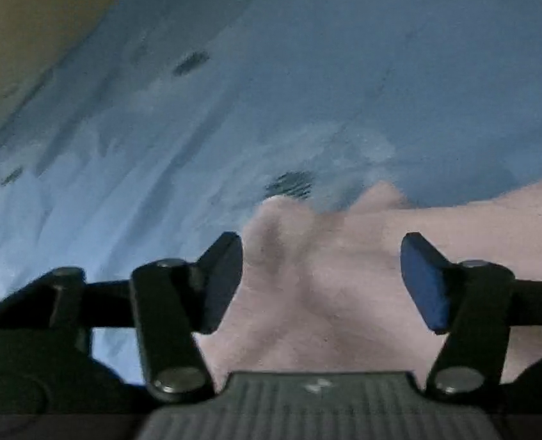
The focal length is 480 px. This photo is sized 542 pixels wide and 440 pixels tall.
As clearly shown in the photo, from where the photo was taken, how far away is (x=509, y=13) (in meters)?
0.399

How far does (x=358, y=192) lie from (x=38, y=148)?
611 millimetres

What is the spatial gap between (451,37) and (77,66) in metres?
0.792

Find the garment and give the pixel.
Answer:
(538, 246)

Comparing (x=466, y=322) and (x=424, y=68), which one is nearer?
(x=466, y=322)

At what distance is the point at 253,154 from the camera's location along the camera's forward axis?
43.3 centimetres

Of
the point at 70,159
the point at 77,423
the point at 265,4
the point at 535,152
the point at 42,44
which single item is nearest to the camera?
the point at 77,423

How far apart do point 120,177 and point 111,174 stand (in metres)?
0.027

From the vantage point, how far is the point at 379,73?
1.415 feet

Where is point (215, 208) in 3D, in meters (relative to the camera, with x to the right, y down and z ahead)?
(-0.047, -0.009, 0.402)

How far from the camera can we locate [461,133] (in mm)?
322

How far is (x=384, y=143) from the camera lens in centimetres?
35.6

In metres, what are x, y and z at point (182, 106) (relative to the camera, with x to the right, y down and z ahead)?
(-0.113, -0.140, 0.583)

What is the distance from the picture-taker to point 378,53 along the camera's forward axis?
0.457 metres

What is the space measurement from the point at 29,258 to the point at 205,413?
0.525 metres

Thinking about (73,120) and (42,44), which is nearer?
(73,120)

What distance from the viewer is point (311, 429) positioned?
53 mm

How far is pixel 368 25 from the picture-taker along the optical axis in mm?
511
